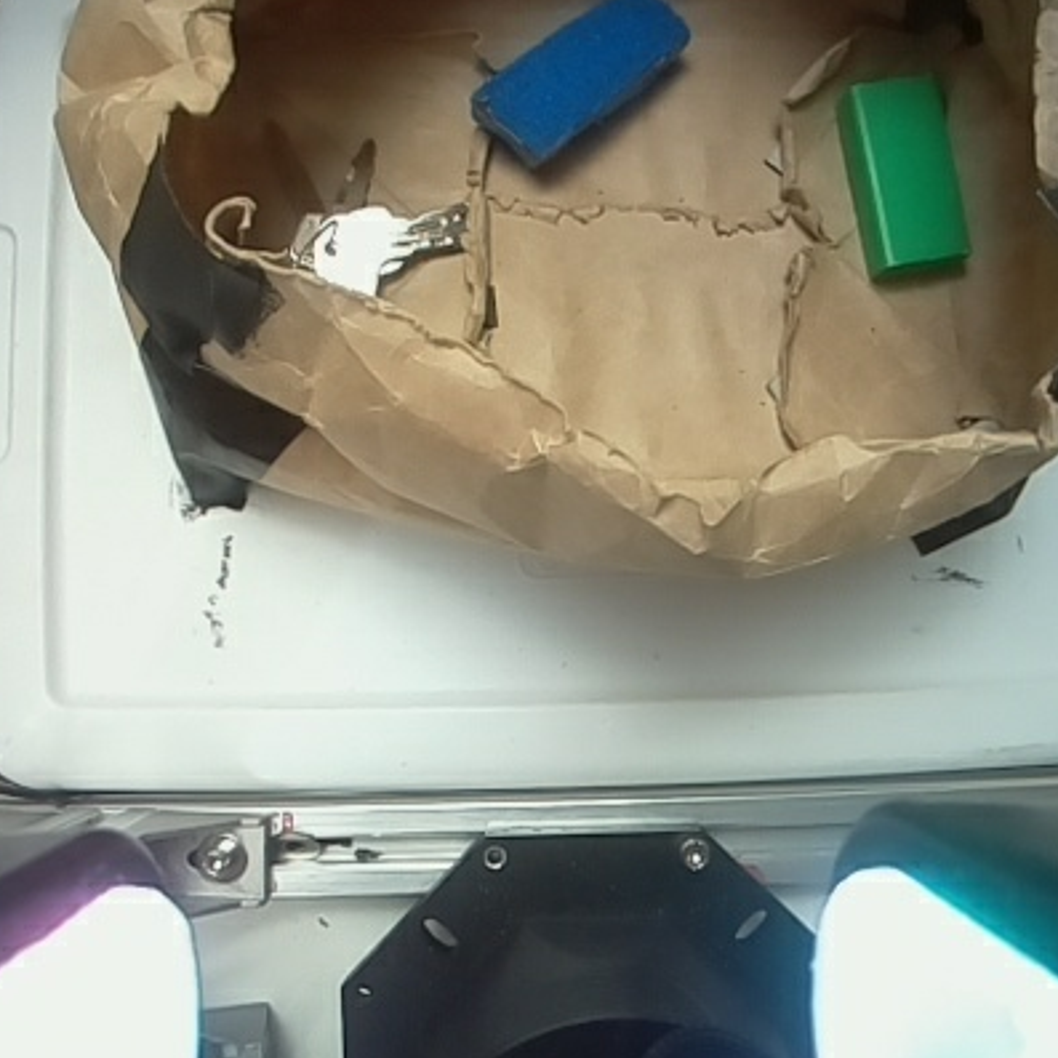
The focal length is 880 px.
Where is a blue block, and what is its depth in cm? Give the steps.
Position in the image: (606, 54)
Edge pixels: (554, 35), (609, 111)
Size in the image = √((609 - 554)² + (111 - 35)²) = 94 px
Actual size ≈ 3.0 cm
Depth = focal length · actual size / size in the image = 880 · 3.0 / 94 = 28.1 cm
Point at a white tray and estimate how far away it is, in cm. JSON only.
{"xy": [286, 643], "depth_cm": 28.7}
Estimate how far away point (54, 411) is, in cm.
29.6
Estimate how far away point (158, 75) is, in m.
0.185
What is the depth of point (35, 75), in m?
0.306
